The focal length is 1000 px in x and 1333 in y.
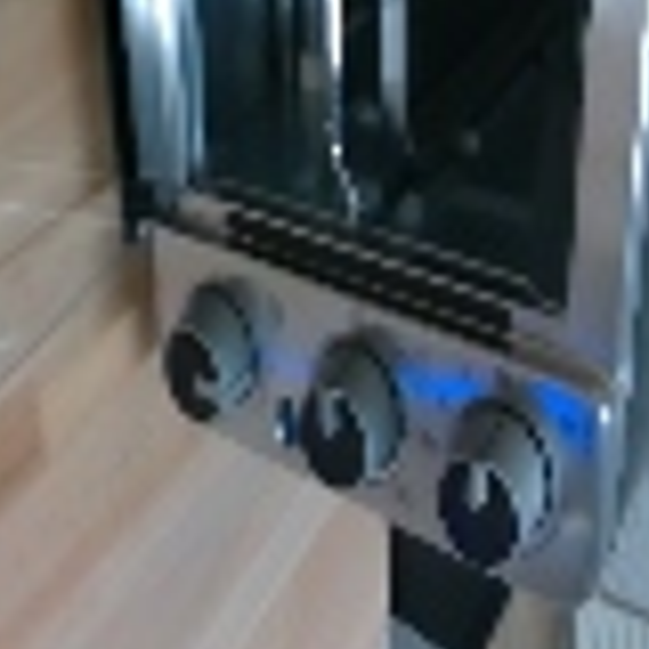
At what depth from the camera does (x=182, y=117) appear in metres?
0.416

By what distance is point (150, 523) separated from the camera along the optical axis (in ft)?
1.653

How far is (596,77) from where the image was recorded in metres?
0.318

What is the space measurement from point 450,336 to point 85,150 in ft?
0.539

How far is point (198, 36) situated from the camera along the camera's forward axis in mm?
415

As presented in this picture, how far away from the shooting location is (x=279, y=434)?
426 millimetres

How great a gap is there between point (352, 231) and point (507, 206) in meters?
0.060

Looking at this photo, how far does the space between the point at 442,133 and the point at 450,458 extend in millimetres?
117

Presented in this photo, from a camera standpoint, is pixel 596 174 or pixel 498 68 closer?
pixel 596 174

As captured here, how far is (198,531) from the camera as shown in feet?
1.789

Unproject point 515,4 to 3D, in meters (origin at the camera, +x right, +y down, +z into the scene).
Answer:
(0.092, -0.117, 0.500)

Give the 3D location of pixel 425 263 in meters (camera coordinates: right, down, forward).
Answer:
(0.038, -0.017, 0.381)

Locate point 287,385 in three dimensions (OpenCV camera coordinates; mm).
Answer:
(-15, 19, 416)

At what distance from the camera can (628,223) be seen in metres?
0.329

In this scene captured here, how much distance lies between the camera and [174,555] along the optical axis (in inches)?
20.77

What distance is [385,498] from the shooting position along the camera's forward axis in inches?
15.99

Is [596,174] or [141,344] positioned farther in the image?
[141,344]

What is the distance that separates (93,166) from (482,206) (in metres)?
0.162

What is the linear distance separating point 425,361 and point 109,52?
0.163 m

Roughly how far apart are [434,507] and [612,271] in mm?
100
